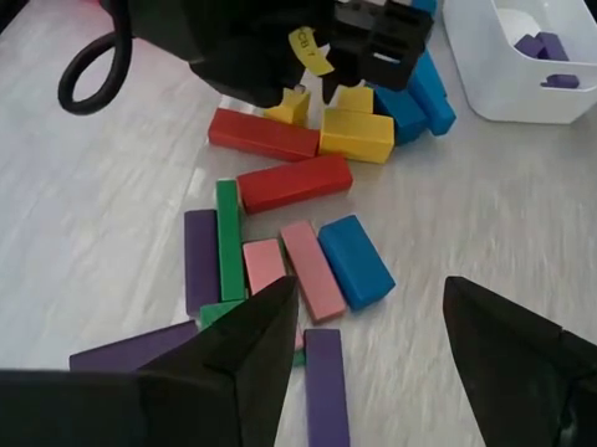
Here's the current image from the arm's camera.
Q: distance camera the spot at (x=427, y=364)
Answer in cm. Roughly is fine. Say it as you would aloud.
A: twenty-eight centimetres
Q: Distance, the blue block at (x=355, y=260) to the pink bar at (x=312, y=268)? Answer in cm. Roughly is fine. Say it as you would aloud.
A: three centimetres
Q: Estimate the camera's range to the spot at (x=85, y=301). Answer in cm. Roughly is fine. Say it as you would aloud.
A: twenty-eight centimetres
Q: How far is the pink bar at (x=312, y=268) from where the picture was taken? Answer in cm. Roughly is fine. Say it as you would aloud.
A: twenty-nine centimetres
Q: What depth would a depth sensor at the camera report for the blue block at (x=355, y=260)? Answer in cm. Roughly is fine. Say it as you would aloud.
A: twenty-eight centimetres
